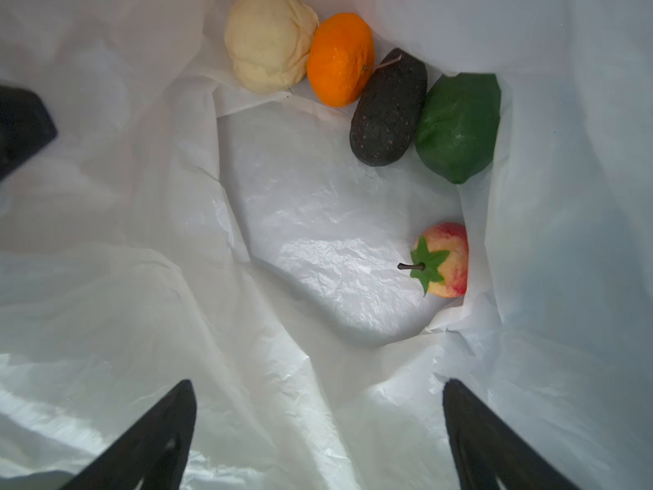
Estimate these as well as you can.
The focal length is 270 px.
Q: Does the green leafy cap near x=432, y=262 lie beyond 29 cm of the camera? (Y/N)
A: N
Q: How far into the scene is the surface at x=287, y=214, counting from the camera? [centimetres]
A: The surface at x=287, y=214 sits about 27.1 cm away.
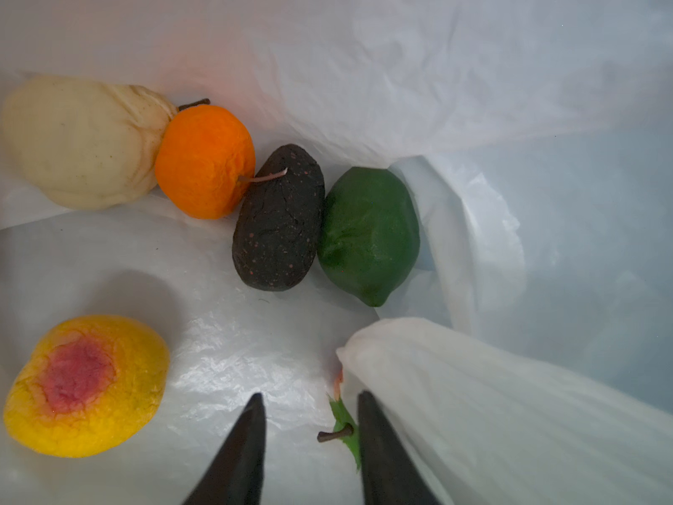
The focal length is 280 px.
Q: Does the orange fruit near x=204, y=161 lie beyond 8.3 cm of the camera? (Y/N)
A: Y
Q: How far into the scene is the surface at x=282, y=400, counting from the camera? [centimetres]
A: The surface at x=282, y=400 sits about 19.3 cm away.
